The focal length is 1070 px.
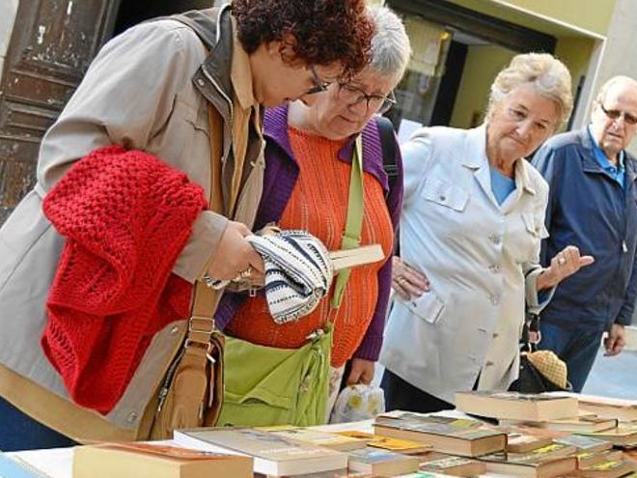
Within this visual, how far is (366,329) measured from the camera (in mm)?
2605

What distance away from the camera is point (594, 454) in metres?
1.99

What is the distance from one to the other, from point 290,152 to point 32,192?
0.65m

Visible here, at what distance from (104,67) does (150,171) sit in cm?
22

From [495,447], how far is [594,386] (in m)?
6.13

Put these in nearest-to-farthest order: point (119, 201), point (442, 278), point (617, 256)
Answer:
point (119, 201), point (442, 278), point (617, 256)

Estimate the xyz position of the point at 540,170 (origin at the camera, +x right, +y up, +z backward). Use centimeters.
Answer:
(85, 26, -404)

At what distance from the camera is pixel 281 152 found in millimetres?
2307

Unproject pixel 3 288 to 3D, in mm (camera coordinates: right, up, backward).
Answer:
(-515, -81, -1762)

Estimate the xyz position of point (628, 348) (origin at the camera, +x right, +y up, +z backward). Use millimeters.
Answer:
(3071, -1080, -10447)

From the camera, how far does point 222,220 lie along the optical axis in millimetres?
1753

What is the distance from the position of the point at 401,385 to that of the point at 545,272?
56 centimetres

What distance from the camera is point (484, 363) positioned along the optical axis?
306 cm

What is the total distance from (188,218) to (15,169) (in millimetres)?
6568

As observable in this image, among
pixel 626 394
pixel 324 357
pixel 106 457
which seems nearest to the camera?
pixel 106 457

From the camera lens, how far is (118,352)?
69.7 inches

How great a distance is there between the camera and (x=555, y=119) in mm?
3148

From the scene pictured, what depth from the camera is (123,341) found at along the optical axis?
5.80ft

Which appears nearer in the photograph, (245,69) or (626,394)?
(245,69)

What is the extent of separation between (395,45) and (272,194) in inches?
17.9

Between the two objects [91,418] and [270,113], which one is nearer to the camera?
[91,418]

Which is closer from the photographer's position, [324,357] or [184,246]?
[184,246]

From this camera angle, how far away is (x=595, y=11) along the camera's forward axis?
31.1 ft
